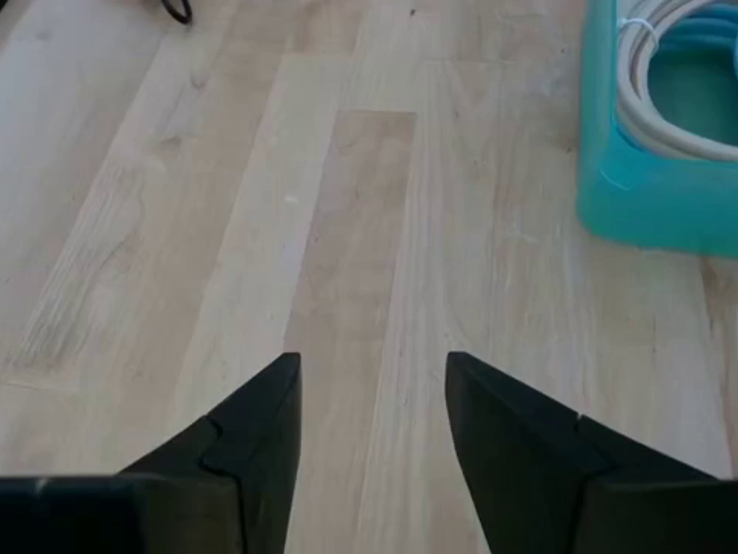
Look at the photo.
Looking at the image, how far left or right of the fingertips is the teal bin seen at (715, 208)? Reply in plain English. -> To line the gripper up with the teal bin seen at (715, 208), it needs to move 15.2 centimeters to the right.
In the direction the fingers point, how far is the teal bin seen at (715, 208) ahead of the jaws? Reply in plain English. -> In the gripper's forward direction, the gap from the tips to the teal bin seen at (715, 208) measures 10.7 centimeters.
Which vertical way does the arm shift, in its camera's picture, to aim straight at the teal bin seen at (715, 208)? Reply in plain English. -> To aim directly at the teal bin seen at (715, 208), the end effector must shift, in its own camera frame, up.
